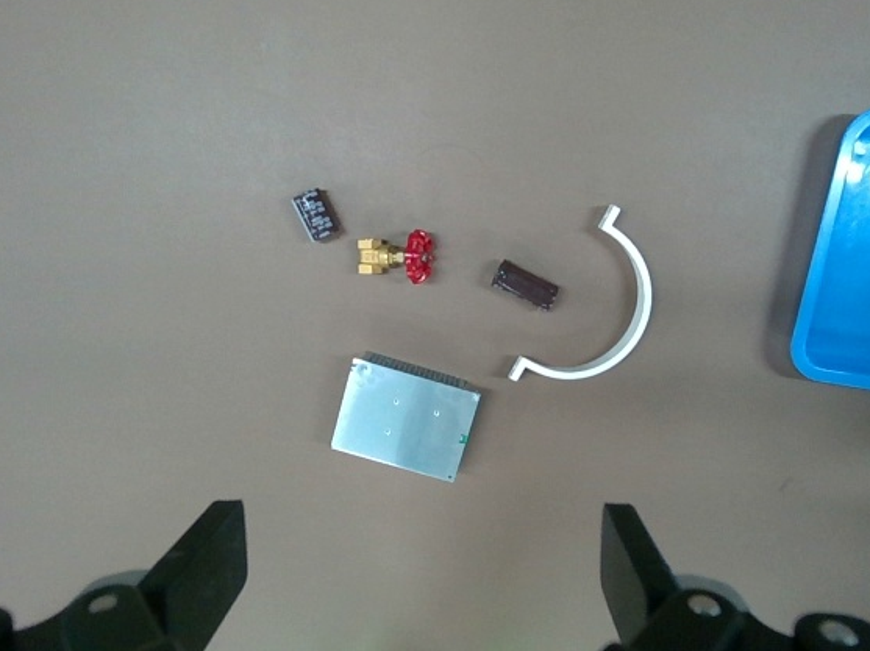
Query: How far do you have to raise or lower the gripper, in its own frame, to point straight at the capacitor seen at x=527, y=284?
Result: Up 4.7 cm
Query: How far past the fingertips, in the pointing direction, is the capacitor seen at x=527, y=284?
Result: 43.5 cm
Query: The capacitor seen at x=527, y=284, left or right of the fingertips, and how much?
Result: Right 7.4 cm
